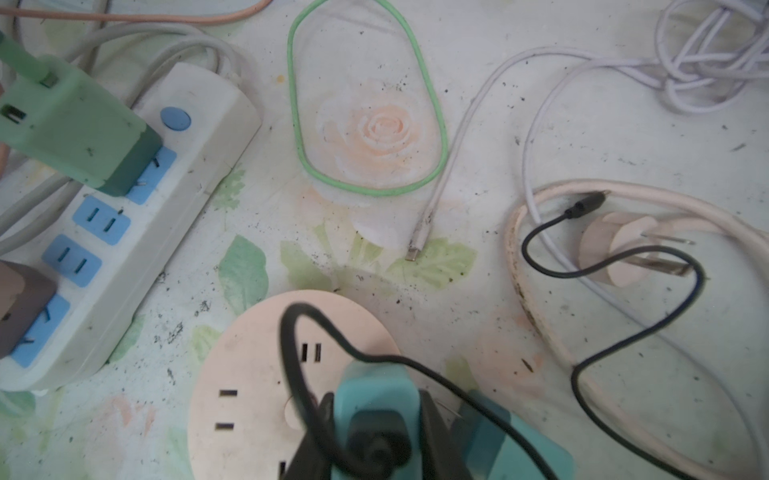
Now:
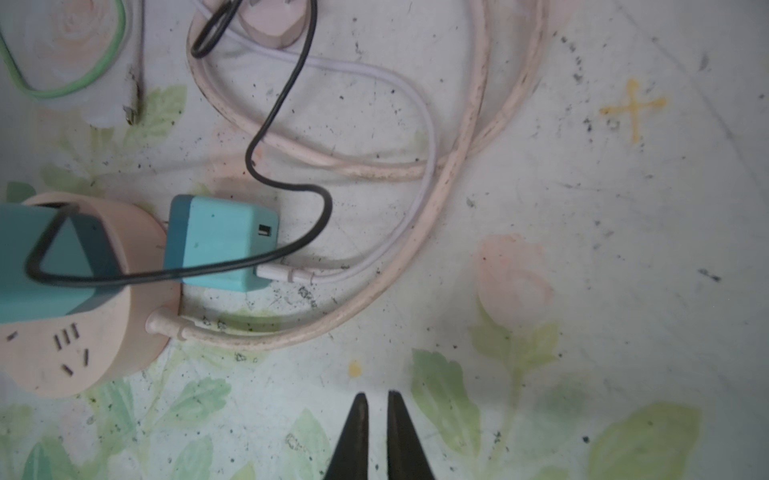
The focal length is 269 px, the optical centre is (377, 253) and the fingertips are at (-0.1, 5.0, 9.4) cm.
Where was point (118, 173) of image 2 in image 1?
[371, 295]
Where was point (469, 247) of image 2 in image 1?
out of view
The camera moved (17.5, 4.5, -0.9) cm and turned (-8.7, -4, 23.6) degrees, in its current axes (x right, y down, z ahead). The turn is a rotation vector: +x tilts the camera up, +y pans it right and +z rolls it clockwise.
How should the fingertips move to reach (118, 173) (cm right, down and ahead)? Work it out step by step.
Same point in image 1: (371, 295)
Lens distortion: small
With the camera's turn undone = (371, 295) rotated by (8.7, 4, -23.6) degrees = (398, 250)
Disparity in x = 398 - 118 = 280 px
Pixels from centre = 398 - 377 = 21 px
Depth = (focal length * move right - pixels from centre * move ahead) / disparity = (269 * 17.5 - 21 * (-0.9)) / 280 = (4707.5 - (-18.9)) / 280 = 4726.4 / 280 = 16.9 cm
Right of the camera ~ -16.2 cm
Down from the camera ~ -4.8 cm
From the fingertips = (right, down, depth) - fingertips = (-16.2, -4.8, 16.9) - (-0.1, 5.0, 9.4) = (-16.1, -9.8, 7.5) cm
Would closing now pinch that exact spot? no
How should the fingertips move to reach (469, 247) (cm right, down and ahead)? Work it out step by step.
Same point in image 1: out of view, so can't triangulate
Depth by eye ~ 13.2 cm
Right of the camera = (x - centre x) * depth / focal length = (469 - 377) * 13.2 / 269 = 4.5 cm
Down from the camera = (y - centre y) * depth / focal length = (247 - 253) * 13.2 / 269 = -0.3 cm
From the fingertips = (right, down, depth) - fingertips = (4.5, -0.3, 13.2) - (-0.1, 5.0, 9.4) = (4.6, -5.3, 3.8) cm
Would closing now pinch that exact spot? no
